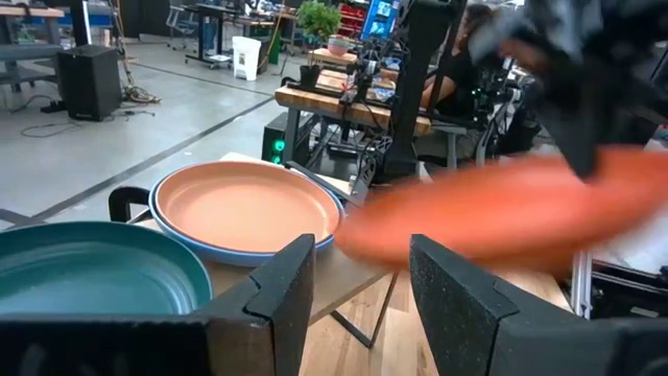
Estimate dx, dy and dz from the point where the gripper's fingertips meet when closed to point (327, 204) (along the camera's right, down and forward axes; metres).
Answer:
(-0.021, -0.003, 0.291)

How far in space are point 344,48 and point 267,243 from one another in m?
1.92

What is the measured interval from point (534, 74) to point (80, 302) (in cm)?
38.1

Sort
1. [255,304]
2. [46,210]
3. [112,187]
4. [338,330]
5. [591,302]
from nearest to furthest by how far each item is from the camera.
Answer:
[255,304]
[338,330]
[591,302]
[46,210]
[112,187]

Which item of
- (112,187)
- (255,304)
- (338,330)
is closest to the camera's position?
(255,304)

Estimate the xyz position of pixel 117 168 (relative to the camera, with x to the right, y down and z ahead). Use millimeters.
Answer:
(-1491, -150, 2285)

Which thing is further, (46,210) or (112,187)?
(112,187)

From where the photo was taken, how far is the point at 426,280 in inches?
3.49

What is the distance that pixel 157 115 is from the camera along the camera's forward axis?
3258 mm

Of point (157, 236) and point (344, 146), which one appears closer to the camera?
point (157, 236)

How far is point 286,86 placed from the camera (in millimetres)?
1760

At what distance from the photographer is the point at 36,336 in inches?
1.32

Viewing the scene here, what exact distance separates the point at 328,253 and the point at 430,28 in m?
0.41

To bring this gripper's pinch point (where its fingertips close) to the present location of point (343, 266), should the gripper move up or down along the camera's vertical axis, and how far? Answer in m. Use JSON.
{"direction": "down", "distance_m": 0.058}

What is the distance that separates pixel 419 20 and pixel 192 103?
367.6cm

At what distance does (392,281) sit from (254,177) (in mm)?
281

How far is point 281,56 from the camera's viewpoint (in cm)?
543.2

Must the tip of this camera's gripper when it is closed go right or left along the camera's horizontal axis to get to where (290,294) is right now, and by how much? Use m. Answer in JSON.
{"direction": "left", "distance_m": 0.019}

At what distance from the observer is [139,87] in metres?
3.79

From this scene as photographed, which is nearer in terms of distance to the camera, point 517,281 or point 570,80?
point 570,80

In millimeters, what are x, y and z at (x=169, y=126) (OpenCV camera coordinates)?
(-1509, -577, 3046)

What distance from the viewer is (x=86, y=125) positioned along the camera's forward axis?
109.84 inches

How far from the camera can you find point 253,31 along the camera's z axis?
5.27m

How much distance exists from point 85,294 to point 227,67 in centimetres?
568.4

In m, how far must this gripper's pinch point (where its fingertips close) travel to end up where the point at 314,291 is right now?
0.21

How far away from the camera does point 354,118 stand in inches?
64.24

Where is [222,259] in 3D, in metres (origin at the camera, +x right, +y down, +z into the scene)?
(-0.094, 0.057, 0.279)
